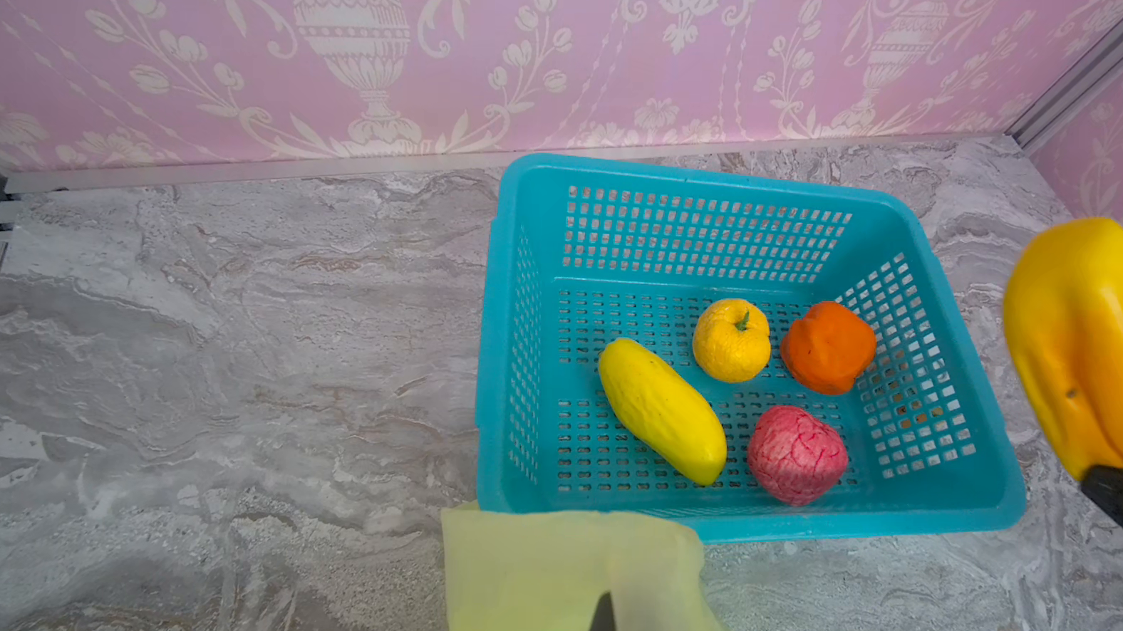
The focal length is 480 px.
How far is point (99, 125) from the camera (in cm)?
39.9
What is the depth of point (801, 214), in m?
0.419
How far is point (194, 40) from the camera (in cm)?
36.5
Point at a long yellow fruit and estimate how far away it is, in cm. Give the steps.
Location: (663, 421)
Edges: (600, 354), (724, 465)
Size in the image = sqrt((724 - 600)^2 + (465 - 354)^2) = 166 px
Real size ≈ 12.1 cm
Distance = focal length * real size / size in the image = 480 * 12.1 / 166 = 35.0 cm
